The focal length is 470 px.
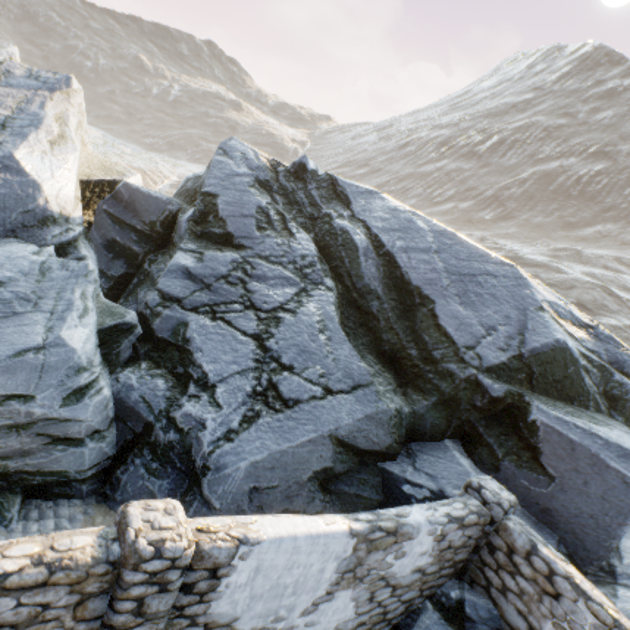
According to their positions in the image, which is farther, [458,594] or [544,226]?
[544,226]

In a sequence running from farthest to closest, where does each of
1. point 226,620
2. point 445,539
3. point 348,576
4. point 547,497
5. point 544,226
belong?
point 544,226
point 547,497
point 445,539
point 348,576
point 226,620

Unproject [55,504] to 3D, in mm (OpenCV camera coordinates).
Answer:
(-4779, 3462, 8326)

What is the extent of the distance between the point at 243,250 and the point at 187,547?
8.45 m

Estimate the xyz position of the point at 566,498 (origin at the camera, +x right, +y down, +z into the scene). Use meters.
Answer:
(4.87, 3.58, 9.92)

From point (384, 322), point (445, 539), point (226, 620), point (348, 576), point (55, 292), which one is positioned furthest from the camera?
point (384, 322)

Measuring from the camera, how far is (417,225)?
13702 mm

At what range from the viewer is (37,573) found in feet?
13.5

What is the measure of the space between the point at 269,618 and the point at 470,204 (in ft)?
243

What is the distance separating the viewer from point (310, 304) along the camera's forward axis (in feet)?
36.2

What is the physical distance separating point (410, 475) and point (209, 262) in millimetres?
6673

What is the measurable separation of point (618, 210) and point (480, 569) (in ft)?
236

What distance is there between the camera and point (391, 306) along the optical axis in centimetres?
1216

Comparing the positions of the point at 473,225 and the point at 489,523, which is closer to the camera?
the point at 489,523

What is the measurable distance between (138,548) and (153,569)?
29 centimetres

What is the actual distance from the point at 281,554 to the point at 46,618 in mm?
2580

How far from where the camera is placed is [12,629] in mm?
4224

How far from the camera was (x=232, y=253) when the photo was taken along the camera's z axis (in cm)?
1190

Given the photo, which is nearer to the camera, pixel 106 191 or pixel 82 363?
pixel 82 363

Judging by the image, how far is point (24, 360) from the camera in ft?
24.0

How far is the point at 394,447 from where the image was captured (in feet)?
32.7

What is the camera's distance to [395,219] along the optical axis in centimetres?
1370

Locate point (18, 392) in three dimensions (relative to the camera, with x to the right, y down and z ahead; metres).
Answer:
(-4.79, 1.25, 7.19)
